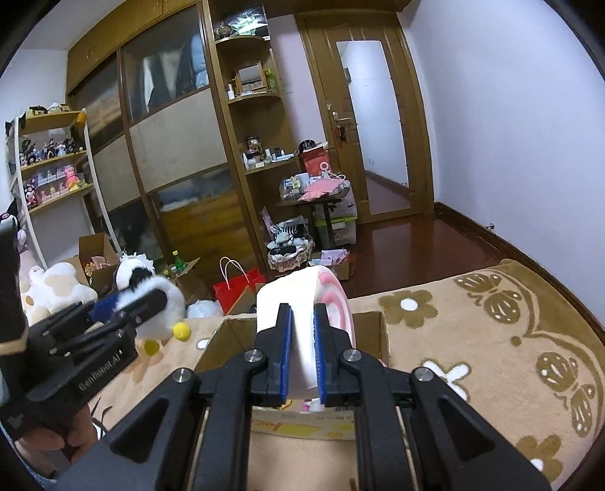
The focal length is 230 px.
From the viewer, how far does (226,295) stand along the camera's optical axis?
0.944m

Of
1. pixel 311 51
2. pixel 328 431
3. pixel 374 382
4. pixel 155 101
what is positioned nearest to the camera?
pixel 374 382

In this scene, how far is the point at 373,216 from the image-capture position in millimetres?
2002

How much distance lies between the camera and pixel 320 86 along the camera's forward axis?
151.9cm

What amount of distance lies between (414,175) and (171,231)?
2044 millimetres

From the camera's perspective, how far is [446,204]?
5.900 ft

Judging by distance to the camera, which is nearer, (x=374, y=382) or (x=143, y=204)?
(x=374, y=382)

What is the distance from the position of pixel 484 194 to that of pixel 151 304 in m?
1.807

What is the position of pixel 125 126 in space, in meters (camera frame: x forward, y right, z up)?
(1.057, -1.175, 0.833)

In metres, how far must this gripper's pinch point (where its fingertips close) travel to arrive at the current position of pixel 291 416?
0.150

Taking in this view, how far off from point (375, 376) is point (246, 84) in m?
1.622

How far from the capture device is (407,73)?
1421 millimetres

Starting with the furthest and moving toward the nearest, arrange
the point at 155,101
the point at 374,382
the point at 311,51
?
the point at 311,51, the point at 155,101, the point at 374,382

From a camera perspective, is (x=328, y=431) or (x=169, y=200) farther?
(x=169, y=200)

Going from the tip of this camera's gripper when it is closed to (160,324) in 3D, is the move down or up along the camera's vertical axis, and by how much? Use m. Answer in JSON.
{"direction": "down", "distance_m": 0.024}

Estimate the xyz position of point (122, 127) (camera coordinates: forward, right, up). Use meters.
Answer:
(1.061, -1.215, 0.834)

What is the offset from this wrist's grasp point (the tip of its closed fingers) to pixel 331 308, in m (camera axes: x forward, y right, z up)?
(0.004, 0.016, 0.003)

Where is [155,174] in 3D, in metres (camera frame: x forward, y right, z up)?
(1.222, -0.936, 0.490)

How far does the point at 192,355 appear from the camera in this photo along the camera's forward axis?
42.8 cm

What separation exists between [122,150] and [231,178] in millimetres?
869

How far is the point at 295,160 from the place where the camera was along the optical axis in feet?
4.727

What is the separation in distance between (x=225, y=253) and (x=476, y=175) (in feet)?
6.145

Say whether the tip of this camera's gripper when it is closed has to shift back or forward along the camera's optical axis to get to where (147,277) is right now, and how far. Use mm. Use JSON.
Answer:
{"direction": "forward", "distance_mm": 37}

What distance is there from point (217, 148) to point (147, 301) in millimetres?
1259

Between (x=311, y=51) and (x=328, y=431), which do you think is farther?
(x=311, y=51)

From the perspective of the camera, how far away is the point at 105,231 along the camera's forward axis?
4.342 feet

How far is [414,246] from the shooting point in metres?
1.559
